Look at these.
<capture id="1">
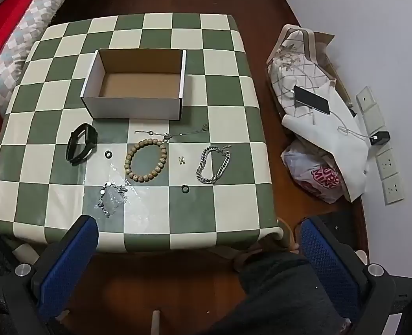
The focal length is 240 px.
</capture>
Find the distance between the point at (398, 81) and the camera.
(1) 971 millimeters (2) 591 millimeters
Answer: 2
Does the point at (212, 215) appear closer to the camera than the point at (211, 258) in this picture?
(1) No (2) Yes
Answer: 2
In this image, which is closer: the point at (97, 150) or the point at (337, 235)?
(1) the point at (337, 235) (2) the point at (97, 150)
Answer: 2
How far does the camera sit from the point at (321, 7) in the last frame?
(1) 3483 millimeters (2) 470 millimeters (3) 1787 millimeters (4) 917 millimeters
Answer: 4
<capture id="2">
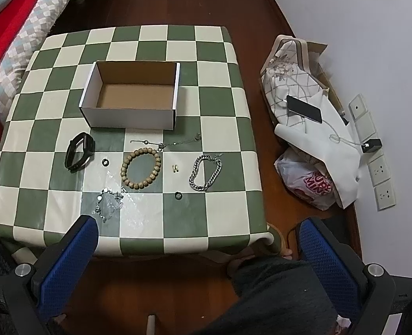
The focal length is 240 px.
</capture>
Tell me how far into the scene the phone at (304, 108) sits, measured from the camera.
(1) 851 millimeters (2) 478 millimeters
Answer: 1
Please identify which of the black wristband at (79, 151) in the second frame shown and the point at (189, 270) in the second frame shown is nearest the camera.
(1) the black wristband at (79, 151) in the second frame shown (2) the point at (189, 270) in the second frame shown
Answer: 1
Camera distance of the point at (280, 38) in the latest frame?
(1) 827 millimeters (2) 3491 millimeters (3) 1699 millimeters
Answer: 1
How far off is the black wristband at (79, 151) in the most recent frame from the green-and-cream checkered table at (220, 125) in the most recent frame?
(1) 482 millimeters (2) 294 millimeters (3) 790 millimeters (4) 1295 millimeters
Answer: 2
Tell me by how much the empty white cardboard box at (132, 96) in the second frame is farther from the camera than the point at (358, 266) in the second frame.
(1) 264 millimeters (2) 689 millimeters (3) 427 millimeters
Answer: 3
